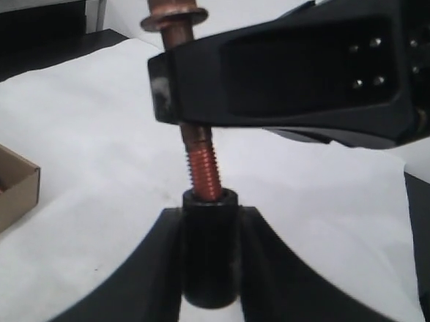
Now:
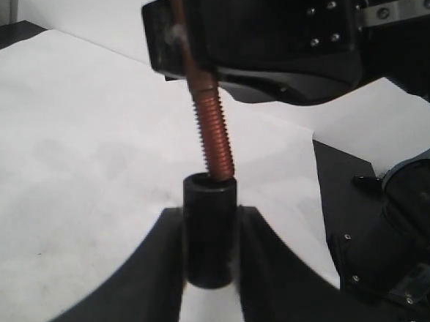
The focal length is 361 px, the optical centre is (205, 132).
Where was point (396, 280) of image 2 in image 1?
out of view
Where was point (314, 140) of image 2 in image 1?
[407, 173]
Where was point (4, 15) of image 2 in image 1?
[91, 22]
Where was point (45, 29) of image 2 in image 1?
[127, 38]
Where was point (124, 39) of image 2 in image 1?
hidden
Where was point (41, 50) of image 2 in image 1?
[121, 58]
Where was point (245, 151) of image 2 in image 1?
[323, 178]
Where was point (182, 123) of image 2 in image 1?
[253, 141]
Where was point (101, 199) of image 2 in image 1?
hidden
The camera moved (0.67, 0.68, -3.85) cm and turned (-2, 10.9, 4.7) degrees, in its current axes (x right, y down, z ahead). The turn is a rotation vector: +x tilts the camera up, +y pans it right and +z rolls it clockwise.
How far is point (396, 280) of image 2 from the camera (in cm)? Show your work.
Match in image 1: out of view, so can't triangulate
Estimated depth ~ 39.9 cm
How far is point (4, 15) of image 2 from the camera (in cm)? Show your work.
Match in image 1: (91, 22)
Lens distortion: small
With the camera's turn undone = (91, 22) rotated by (2, -10.9, -4.7) degrees = (-3, 11)
Disparity in x = -3 - 4 = -7 px, too small to triangulate
Estimated depth ~ 74.3 cm
